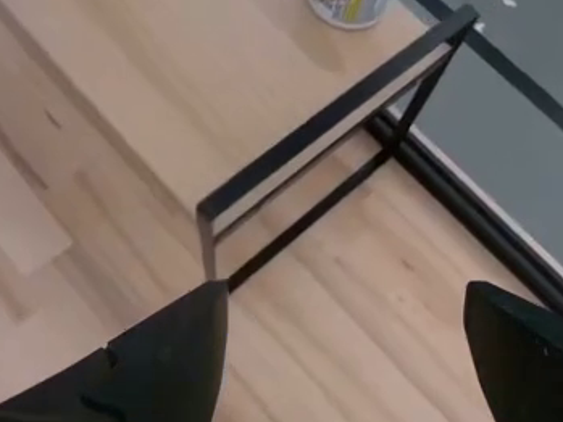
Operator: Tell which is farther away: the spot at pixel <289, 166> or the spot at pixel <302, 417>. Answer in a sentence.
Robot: Measured from the camera, the farther of the spot at pixel <289, 166> and the spot at pixel <302, 417> is the spot at pixel <302, 417>.
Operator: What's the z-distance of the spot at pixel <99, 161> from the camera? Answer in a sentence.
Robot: The depth of the spot at pixel <99, 161> is 17 in.
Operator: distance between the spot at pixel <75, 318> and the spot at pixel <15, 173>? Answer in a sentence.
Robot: Going straight from the spot at pixel <75, 318> to the spot at pixel <15, 173> covers 5 in.
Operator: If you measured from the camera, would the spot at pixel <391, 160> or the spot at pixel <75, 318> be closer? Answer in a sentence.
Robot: Of the spot at pixel <391, 160> and the spot at pixel <75, 318>, the lower depth value goes to the spot at pixel <75, 318>.
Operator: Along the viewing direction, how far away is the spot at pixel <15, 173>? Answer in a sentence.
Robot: From the look of it, the spot at pixel <15, 173> is 17 in from the camera.
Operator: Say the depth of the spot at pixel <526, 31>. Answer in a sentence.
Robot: The spot at pixel <526, 31> sits 66 in from the camera.
